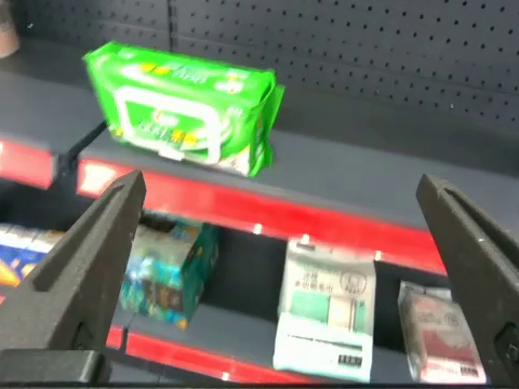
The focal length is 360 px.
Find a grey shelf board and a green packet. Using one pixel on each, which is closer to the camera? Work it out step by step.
Grey shelf board: pixel (17, 98), depth ≈ 45.0 cm
Green packet: pixel (190, 107), depth ≈ 33.9 cm
Depths: 33.9 < 45.0
Closer: green packet
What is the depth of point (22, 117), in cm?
41.7
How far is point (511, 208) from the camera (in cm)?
40.9
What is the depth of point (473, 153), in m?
0.49
